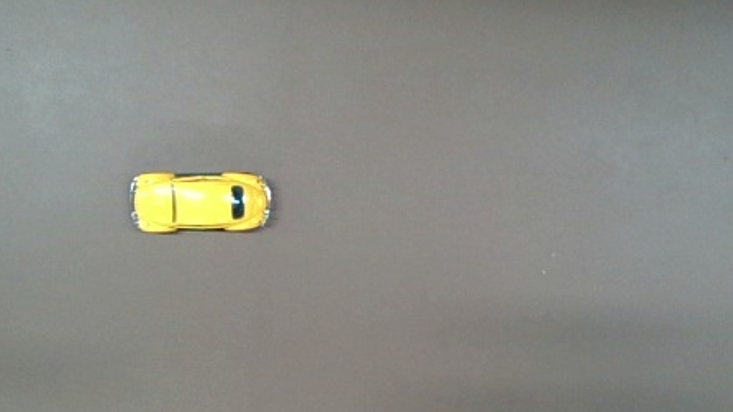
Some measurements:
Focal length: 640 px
camera range to the yellow beetle car = 491 millimetres
grip width for the yellow beetle car = 43 millimetres
length estimate for the yellow beetle car = 110 millimetres
